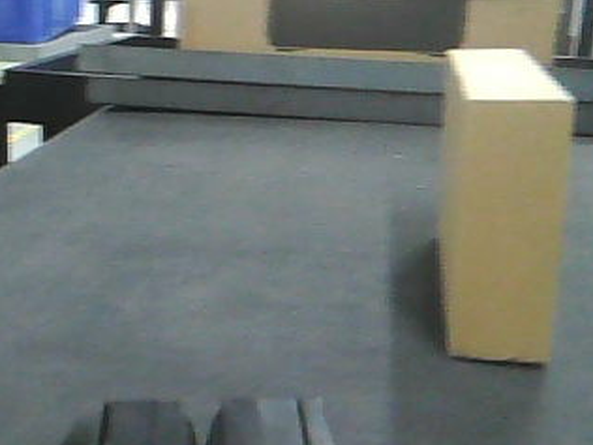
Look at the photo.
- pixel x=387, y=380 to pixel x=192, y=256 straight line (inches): 9
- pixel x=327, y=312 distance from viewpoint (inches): 24
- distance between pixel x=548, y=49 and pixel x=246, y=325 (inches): 30
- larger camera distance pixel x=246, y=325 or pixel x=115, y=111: pixel x=115, y=111
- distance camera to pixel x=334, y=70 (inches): 46
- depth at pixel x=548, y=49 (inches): 47
